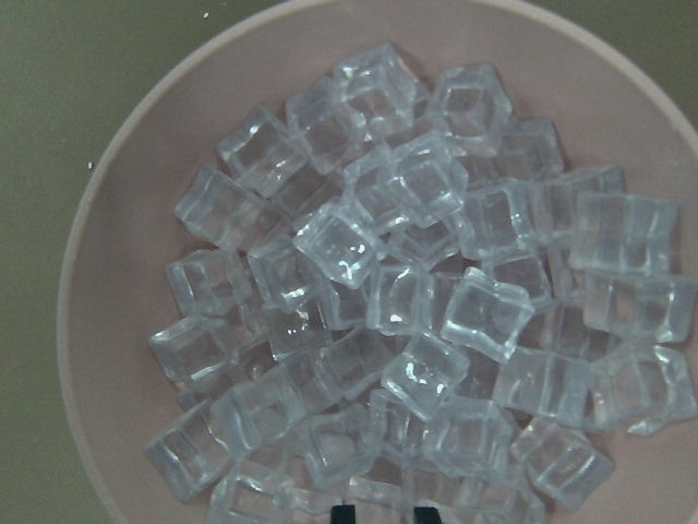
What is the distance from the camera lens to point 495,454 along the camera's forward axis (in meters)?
0.180

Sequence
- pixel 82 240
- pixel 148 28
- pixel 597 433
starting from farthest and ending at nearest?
pixel 148 28 > pixel 597 433 > pixel 82 240

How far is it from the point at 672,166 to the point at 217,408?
0.164 m

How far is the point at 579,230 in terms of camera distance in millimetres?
162

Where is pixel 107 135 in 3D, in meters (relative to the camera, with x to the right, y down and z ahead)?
(-0.121, -0.065, 0.254)

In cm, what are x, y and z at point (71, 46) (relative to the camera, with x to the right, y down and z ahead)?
(-14.1, -11.1, 25.6)

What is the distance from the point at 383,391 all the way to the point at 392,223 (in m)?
0.063

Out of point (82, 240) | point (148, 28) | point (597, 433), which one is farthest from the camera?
point (148, 28)

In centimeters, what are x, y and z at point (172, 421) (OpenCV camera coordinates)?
(-6.2, 5.5, 17.8)

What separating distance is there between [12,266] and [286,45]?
0.197 metres

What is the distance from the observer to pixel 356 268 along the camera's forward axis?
180mm

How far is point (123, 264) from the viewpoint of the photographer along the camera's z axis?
0.567 ft

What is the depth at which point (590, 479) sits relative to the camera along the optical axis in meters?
0.173

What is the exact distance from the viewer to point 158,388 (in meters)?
0.183

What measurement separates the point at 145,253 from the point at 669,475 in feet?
0.626

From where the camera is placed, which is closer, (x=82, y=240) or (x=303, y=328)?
(x=82, y=240)

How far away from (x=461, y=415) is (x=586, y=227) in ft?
0.254

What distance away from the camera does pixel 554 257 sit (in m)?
0.179

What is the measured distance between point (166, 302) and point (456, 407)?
0.114 meters

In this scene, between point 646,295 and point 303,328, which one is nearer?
point 646,295

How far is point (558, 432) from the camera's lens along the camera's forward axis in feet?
0.578

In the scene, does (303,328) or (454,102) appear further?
(303,328)

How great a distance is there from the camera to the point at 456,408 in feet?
0.599
